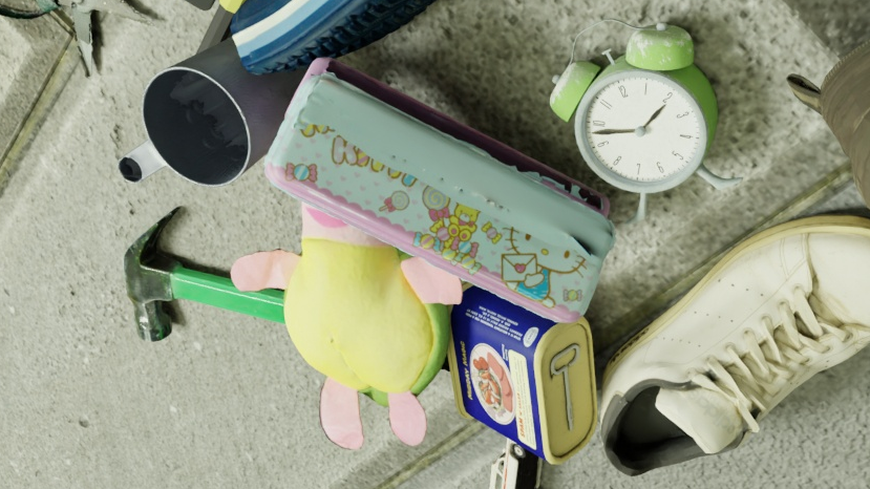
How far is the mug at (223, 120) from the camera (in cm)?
67.1
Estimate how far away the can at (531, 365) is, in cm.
67.6
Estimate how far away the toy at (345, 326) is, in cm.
68.3
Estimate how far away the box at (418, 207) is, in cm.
59.0
